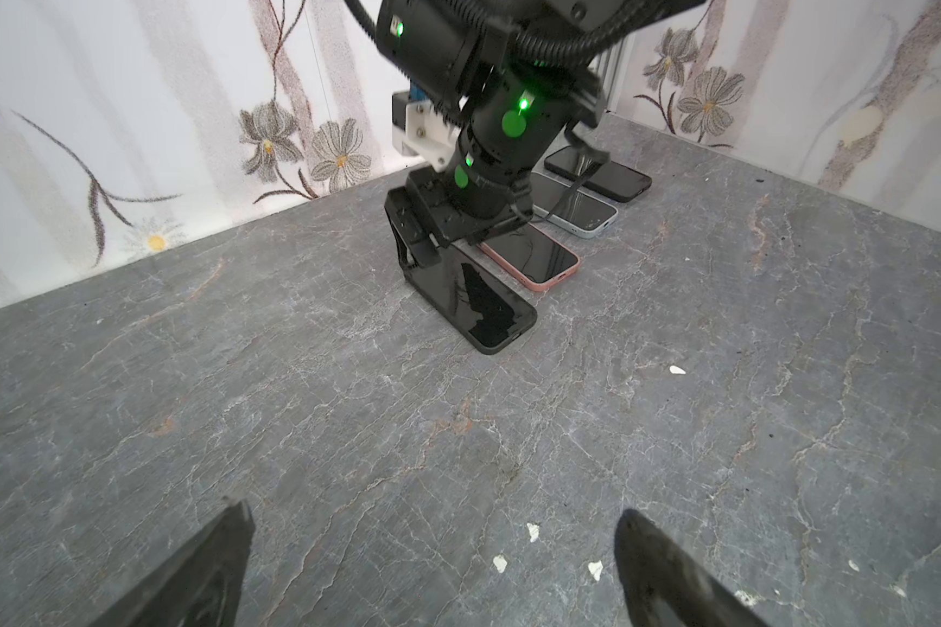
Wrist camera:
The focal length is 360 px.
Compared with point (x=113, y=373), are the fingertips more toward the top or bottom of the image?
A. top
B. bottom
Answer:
B. bottom
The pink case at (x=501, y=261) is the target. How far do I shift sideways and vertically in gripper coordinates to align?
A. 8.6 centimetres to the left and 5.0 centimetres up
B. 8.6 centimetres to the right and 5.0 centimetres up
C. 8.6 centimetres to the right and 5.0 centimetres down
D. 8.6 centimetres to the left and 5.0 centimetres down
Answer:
C. 8.6 centimetres to the right and 5.0 centimetres down
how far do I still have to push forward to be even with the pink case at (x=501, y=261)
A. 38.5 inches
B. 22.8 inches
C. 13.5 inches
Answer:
C. 13.5 inches
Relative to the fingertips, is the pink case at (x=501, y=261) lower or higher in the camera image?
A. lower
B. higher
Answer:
B. higher
